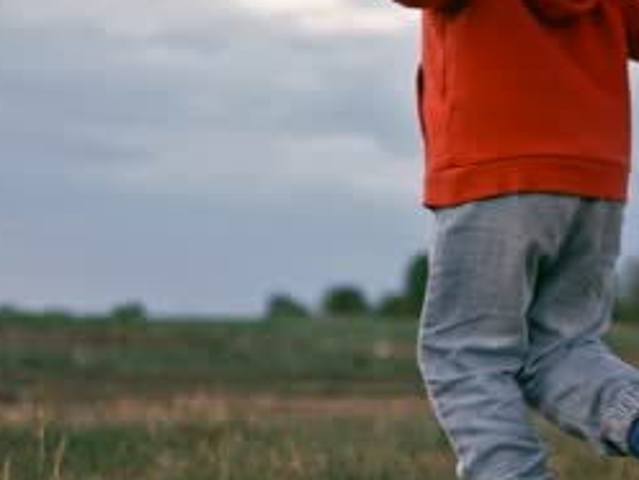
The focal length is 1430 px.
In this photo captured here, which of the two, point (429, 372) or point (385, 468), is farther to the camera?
point (385, 468)

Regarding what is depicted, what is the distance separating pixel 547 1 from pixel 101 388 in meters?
8.82

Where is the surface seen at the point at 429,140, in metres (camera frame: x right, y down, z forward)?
(0.28, -0.26, 3.70)

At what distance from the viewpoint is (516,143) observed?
348cm

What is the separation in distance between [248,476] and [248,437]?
149cm

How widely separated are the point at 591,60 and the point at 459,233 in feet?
1.96

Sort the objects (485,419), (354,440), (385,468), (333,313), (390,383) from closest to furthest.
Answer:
1. (485,419)
2. (385,468)
3. (354,440)
4. (390,383)
5. (333,313)

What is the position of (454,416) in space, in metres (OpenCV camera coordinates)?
(0.33, 0.43, 3.51)

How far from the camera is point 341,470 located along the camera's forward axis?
487 cm

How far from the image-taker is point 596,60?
3681 mm

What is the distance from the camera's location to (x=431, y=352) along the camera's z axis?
358cm

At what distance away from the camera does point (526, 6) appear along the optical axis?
362 cm

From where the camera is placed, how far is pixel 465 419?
11.4 feet

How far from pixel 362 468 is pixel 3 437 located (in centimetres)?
151

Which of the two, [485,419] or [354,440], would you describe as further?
[354,440]

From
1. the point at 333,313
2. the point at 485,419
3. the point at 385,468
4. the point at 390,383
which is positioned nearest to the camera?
the point at 485,419

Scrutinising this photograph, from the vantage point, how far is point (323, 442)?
6.04 metres

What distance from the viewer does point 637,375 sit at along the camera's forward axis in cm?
356

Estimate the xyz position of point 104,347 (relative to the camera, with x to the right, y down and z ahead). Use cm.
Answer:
(-237, 118, 1648)

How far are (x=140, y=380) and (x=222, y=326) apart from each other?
23.3ft

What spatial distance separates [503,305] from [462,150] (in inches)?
15.5

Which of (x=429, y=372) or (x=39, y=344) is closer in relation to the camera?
(x=429, y=372)

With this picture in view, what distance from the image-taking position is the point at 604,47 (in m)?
3.73
